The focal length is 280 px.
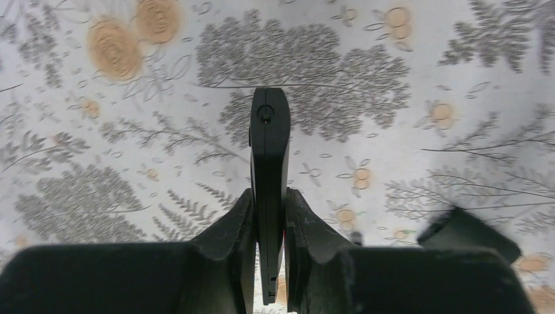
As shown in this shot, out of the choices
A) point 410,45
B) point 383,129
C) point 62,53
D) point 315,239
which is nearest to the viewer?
point 315,239

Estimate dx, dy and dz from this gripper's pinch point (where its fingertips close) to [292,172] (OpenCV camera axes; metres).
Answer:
(0.012, -0.010, 0.053)

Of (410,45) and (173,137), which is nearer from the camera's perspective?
(410,45)

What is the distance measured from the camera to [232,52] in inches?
6.84

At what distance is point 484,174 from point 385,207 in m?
0.064

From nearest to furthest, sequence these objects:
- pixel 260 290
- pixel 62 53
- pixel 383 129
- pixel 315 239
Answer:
1. pixel 315 239
2. pixel 383 129
3. pixel 62 53
4. pixel 260 290

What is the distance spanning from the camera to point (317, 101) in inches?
6.96

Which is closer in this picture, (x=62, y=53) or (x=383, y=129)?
(x=383, y=129)

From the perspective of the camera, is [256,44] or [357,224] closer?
[256,44]

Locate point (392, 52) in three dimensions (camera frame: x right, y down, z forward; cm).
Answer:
(6.4, -6.0, 15.6)

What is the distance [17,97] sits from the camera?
0.222m

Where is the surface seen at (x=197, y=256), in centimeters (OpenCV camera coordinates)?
(-1.1, 1.3, 3.9)

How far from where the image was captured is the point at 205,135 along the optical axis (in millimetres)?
203

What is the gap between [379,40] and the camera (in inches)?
6.11

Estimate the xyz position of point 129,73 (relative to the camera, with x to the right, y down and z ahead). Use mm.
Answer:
(-104, -60, 194)

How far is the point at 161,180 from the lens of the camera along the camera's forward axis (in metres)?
0.230

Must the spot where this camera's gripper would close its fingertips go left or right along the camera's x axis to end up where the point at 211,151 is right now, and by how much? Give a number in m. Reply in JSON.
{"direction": "left", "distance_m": 0.048}

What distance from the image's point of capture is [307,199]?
21.0 centimetres

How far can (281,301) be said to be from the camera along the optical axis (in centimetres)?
26.3

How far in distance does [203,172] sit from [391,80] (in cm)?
14.7

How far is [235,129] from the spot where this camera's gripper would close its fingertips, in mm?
68

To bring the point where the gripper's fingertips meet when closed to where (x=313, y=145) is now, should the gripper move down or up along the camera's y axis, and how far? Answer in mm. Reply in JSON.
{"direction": "up", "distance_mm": 28}

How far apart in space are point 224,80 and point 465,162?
0.529 feet

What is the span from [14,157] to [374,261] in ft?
1.096

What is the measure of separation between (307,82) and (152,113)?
114 millimetres

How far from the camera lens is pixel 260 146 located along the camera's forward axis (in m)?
0.085

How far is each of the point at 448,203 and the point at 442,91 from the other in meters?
0.077
